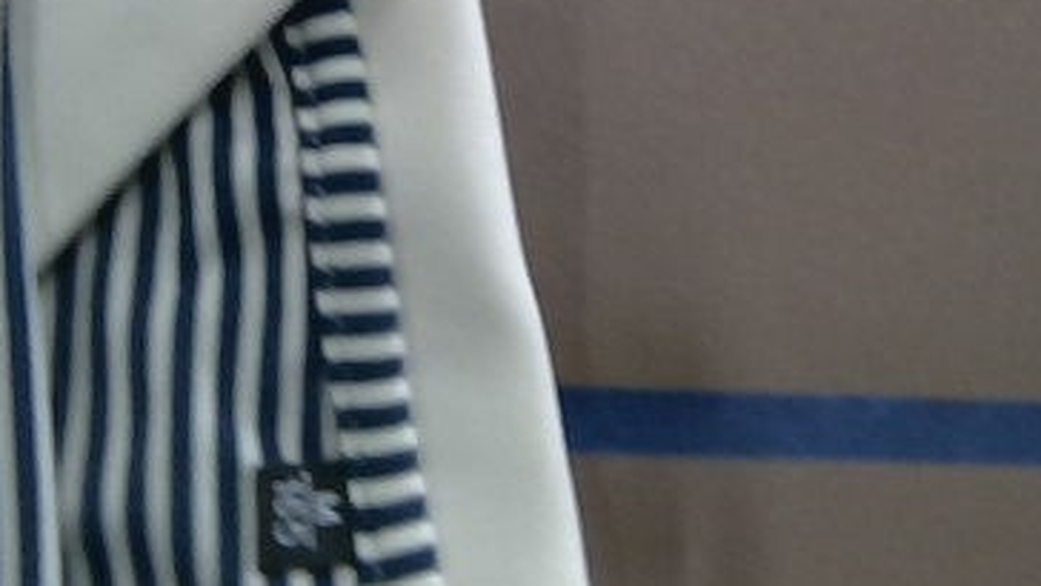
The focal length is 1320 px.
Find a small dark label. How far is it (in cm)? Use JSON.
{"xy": [301, 495], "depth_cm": 18.2}
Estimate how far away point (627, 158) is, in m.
0.201
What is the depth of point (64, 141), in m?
0.181
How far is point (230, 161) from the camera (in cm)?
18.5
